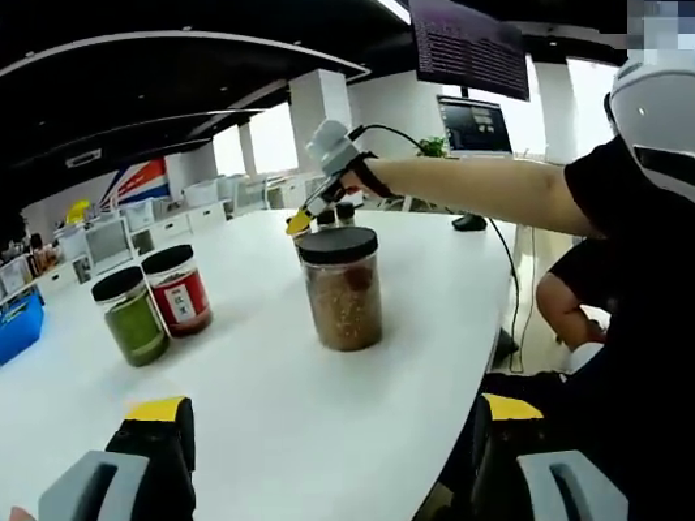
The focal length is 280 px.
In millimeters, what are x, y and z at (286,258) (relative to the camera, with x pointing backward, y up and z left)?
(-617, 5, 139)

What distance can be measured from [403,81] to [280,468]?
5424 millimetres

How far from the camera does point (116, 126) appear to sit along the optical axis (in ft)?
10.178

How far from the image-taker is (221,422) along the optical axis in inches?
8.28

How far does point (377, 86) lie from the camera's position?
451.0cm

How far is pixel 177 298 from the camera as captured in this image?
0.329 metres

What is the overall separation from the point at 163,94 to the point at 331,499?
4.988 meters

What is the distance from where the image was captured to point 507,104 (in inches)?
130.70

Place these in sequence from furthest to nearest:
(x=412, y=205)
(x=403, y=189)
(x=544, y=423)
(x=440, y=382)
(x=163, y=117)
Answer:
(x=163, y=117) → (x=412, y=205) → (x=403, y=189) → (x=440, y=382) → (x=544, y=423)

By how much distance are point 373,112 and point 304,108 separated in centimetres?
140.3

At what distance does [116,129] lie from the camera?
10.425 feet

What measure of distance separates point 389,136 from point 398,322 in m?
5.081

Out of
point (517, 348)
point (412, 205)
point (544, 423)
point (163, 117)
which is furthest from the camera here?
point (163, 117)

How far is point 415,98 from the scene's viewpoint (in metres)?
4.222

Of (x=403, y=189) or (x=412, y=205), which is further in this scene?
(x=412, y=205)

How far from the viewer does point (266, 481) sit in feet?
0.507

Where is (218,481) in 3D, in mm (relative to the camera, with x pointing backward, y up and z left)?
(-149, -176, 101)

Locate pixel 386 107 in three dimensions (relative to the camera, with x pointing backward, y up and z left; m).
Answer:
(-4.585, 2.873, -0.762)

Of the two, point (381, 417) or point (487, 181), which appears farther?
point (487, 181)

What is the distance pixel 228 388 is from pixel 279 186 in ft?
10.035

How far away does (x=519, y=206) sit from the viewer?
30.5 centimetres

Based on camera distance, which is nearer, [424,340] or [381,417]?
[381,417]

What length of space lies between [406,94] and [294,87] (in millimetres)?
1999
